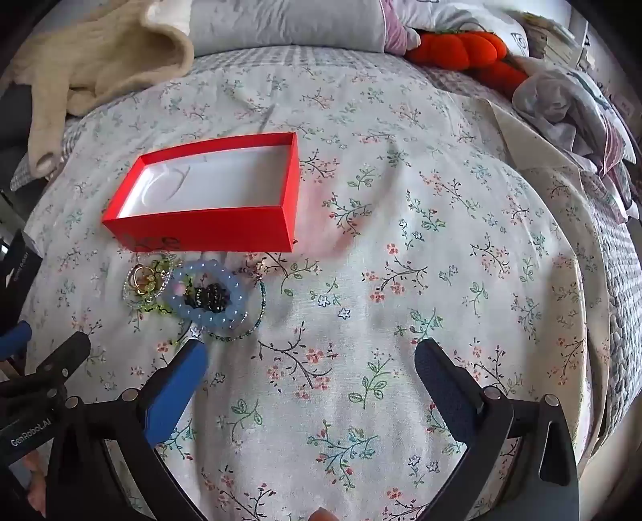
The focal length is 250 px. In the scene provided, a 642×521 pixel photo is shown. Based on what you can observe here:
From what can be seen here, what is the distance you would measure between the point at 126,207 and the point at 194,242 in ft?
0.314

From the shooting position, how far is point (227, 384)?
0.152 m

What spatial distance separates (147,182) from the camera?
8.33 inches

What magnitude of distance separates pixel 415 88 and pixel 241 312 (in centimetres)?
47.8

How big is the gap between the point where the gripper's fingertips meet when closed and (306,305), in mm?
56

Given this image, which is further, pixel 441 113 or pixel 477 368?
pixel 441 113

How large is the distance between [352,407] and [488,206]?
267mm

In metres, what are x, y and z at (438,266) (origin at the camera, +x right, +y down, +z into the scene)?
(0.112, -0.004, 0.203)

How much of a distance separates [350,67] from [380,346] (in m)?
0.480

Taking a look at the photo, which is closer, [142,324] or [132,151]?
[142,324]

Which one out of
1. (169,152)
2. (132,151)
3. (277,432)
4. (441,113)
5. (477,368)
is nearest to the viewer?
(277,432)

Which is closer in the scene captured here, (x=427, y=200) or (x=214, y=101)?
(x=427, y=200)

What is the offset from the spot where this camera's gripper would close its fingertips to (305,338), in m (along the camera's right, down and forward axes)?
(-0.007, 0.012, 0.043)

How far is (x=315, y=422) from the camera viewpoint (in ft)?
0.463

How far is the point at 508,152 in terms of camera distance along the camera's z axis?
311 millimetres

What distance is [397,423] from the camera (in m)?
0.141

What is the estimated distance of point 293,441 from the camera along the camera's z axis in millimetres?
134

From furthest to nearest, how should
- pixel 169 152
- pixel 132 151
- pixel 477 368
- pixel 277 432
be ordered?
1. pixel 132 151
2. pixel 169 152
3. pixel 477 368
4. pixel 277 432

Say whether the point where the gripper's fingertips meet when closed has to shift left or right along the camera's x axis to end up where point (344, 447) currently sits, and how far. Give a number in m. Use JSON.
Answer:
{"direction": "right", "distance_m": 0.019}

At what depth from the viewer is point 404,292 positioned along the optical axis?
192mm

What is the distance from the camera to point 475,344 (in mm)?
170

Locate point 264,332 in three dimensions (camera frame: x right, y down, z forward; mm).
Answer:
(-36, 45, 173)

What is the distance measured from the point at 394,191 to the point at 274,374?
0.203 meters

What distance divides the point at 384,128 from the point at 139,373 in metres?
0.425

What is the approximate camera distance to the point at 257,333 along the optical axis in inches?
6.77

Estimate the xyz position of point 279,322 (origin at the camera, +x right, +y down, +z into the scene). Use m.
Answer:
(-0.025, 0.038, 0.177)

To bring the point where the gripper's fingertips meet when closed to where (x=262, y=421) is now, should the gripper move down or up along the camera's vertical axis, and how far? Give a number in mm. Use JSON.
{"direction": "down", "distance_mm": 62}
